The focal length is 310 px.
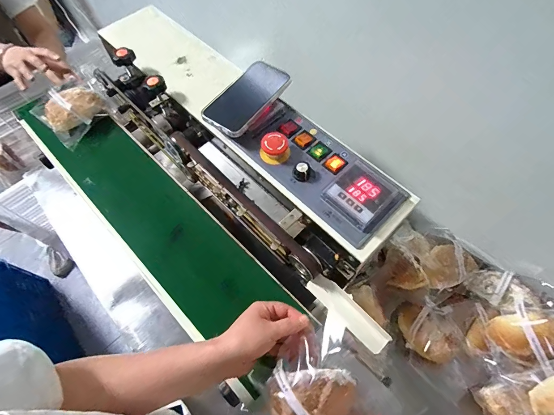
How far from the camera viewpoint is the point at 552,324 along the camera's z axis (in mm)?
477

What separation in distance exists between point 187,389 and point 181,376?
0.064 feet

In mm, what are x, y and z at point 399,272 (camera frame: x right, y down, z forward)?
(211, 111, 542)

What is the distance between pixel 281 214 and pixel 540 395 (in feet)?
1.54

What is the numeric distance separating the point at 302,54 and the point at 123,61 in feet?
2.19

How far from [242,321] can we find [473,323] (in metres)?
0.44

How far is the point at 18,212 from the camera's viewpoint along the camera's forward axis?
84.0 cm

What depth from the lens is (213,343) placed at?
37.3 centimetres

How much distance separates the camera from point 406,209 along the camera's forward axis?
433 mm

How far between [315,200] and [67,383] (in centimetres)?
34.5

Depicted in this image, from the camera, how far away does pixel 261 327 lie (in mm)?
391

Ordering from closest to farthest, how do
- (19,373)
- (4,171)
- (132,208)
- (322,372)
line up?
1. (19,373)
2. (322,372)
3. (132,208)
4. (4,171)

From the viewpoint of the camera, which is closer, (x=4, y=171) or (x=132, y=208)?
(x=132, y=208)

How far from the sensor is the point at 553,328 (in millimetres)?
476

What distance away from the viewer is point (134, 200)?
607 mm

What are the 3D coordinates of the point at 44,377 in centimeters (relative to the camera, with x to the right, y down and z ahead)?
(-21.1, 15.4, 28.6)

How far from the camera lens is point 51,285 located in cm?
141.4

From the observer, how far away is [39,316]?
1.33 meters

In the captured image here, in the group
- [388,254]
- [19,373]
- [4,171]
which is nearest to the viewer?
[19,373]

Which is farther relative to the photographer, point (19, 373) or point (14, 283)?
point (14, 283)

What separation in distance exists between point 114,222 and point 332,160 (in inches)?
16.72

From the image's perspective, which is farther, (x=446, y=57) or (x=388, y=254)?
(x=446, y=57)

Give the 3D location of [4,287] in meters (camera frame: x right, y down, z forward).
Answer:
(-1.098, 0.322, 1.270)
